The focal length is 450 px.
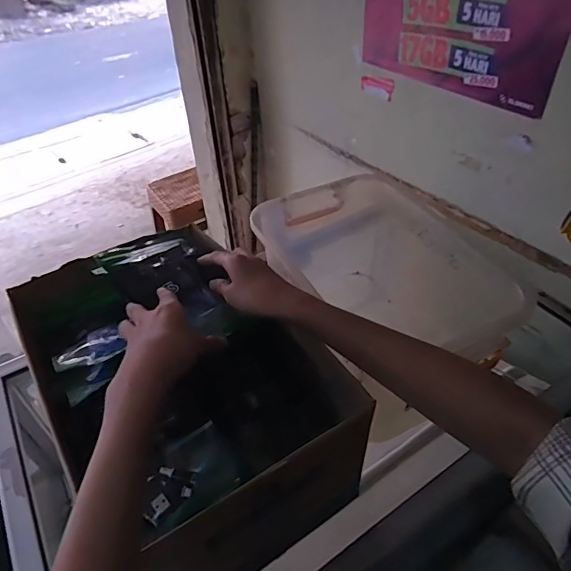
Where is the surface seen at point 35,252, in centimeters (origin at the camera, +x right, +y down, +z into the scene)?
(-127.2, -16.8, 228.8)

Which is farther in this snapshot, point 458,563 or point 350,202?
point 458,563

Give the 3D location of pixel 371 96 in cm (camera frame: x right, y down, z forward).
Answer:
(18.1, -39.8, 95.0)

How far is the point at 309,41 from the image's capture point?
1.023m

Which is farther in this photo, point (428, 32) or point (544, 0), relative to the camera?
point (428, 32)

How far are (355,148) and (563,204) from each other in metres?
0.478

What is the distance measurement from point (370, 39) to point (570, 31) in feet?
1.246

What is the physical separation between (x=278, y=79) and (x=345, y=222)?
25.39 inches

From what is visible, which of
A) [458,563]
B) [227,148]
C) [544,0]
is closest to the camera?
[544,0]

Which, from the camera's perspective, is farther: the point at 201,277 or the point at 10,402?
the point at 10,402

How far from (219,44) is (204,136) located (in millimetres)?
275

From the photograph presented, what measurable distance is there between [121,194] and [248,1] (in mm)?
1725

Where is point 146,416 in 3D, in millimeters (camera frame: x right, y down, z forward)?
(-92, 87, 298)

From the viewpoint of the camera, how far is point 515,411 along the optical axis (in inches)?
12.74

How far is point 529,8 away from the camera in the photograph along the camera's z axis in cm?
63.4

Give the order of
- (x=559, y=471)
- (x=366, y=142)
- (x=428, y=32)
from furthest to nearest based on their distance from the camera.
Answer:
(x=366, y=142) → (x=428, y=32) → (x=559, y=471)

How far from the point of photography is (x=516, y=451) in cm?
32.6

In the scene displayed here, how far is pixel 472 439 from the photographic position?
1.161 ft

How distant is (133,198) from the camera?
2582 millimetres

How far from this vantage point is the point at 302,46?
3.445 ft

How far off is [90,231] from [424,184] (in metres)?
1.964

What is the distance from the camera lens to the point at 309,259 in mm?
875

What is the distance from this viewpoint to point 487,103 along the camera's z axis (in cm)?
75.3
